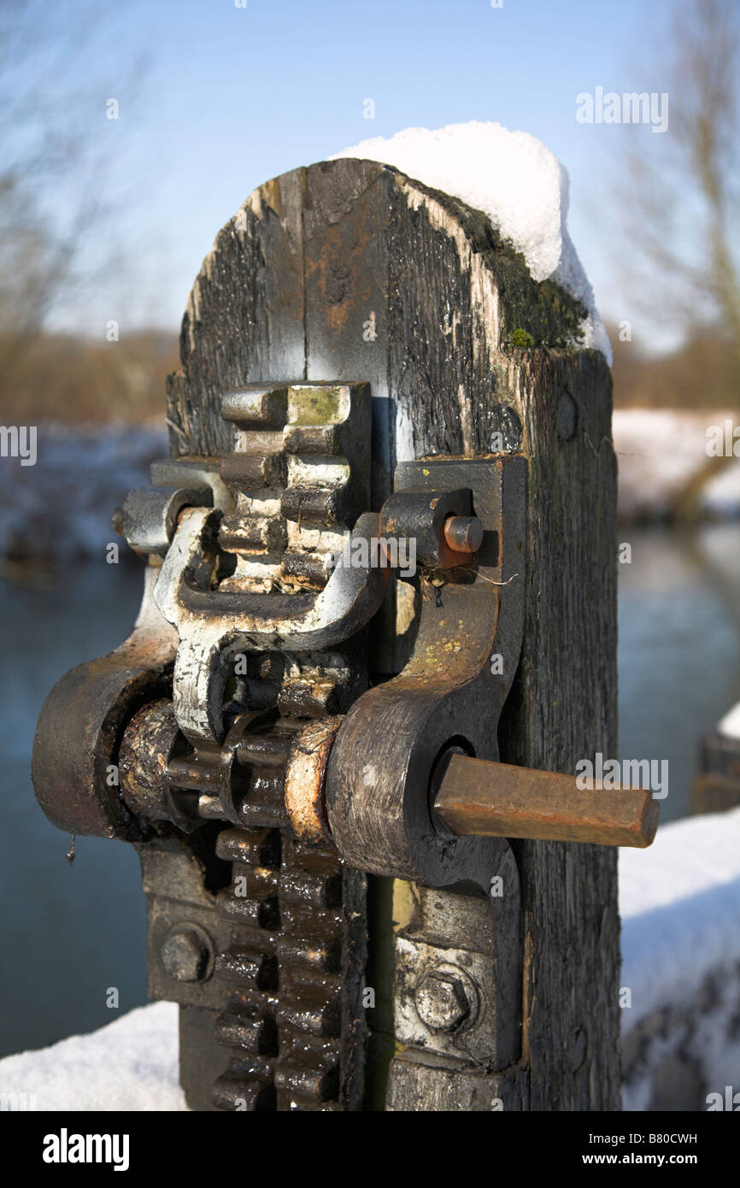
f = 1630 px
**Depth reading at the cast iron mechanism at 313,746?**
Its depth is about 0.815 m.

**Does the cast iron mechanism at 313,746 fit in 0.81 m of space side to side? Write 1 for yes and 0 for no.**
1

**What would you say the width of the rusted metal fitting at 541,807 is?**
0.031 m

